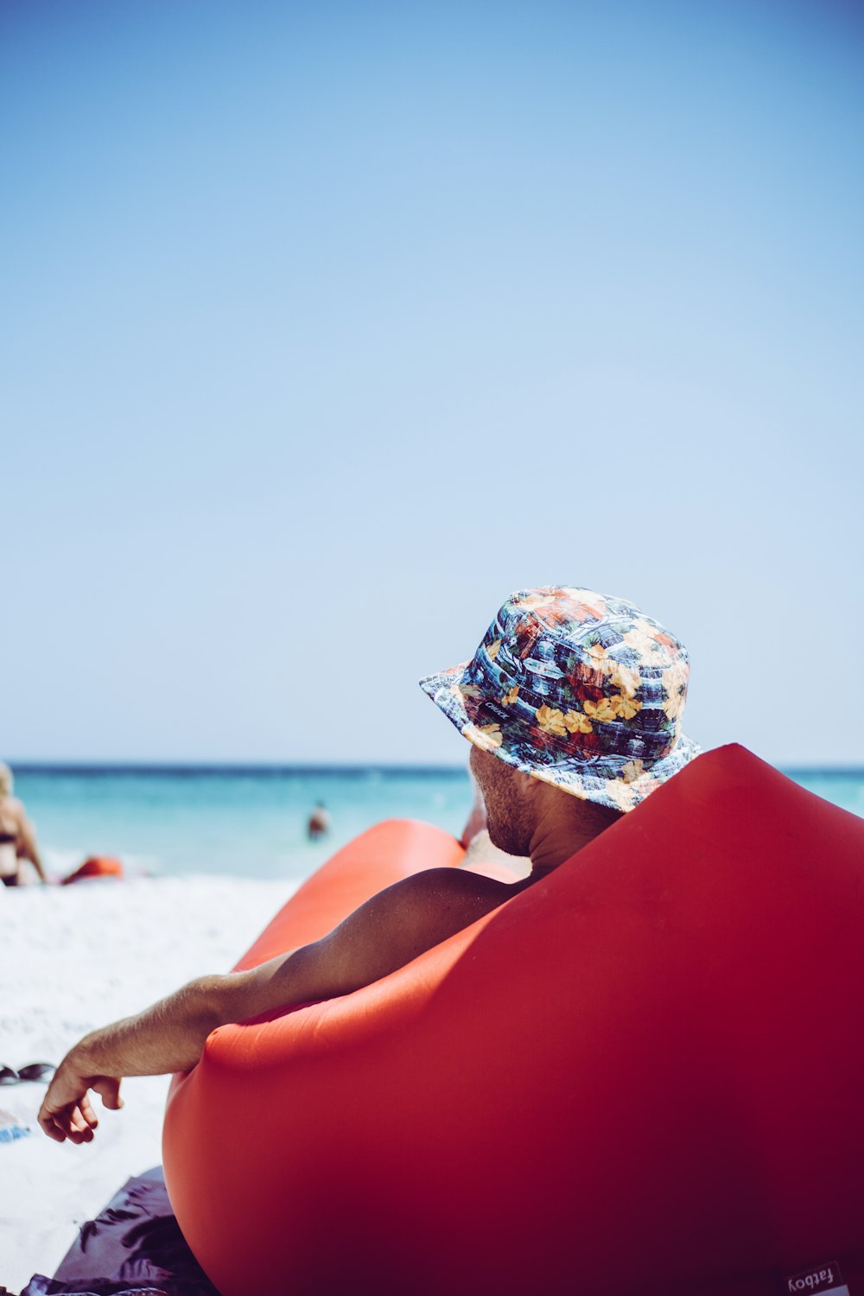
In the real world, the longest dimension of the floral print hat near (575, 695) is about 0.3 m.
